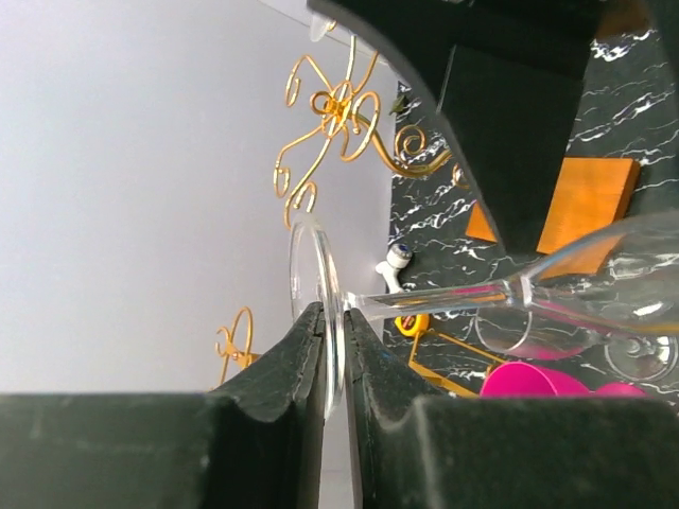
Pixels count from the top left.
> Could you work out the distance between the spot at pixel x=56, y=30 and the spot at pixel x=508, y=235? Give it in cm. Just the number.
74.6
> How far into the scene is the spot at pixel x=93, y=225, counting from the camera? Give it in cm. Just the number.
63.7
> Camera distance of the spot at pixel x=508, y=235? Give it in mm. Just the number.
170
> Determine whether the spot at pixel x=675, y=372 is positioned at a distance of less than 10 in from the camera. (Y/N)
N
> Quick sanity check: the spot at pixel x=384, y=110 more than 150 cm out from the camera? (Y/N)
N
